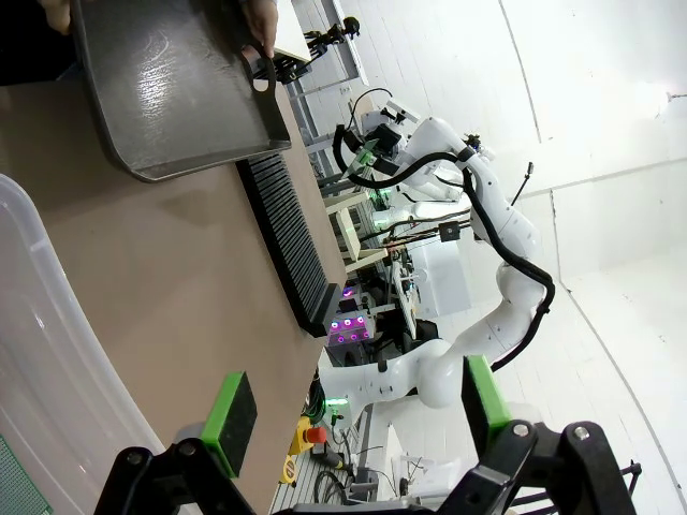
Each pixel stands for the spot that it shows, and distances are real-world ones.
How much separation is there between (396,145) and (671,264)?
538.5 cm

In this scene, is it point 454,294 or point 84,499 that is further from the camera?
point 454,294

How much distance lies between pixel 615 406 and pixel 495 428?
366.1 cm

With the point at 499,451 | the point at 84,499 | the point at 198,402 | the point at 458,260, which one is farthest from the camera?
the point at 458,260

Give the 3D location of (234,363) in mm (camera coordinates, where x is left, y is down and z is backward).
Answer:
(148, 136, -505)

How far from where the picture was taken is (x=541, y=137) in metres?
3.88

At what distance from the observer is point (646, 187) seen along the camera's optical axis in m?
3.91

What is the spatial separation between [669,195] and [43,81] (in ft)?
19.60

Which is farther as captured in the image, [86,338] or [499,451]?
[86,338]

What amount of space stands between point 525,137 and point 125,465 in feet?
15.16

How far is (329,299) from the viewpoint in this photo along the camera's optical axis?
84.6 cm

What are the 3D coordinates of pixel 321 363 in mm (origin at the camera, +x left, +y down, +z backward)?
(63, 289, -1101)

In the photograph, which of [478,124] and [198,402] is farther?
[478,124]

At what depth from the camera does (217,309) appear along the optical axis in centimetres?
50.0

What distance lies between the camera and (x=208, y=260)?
19.88 inches

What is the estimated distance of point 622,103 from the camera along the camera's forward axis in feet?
11.46

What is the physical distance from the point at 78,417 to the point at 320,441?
26.14 inches

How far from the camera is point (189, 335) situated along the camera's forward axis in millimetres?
430

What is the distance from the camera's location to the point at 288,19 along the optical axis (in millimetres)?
1194

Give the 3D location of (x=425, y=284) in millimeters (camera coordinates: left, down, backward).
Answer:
(-609, 159, -2833)

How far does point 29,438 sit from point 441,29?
4.37 metres

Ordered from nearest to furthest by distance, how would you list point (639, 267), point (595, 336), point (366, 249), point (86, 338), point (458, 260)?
point (86, 338) → point (366, 249) → point (458, 260) → point (595, 336) → point (639, 267)

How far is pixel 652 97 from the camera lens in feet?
7.97
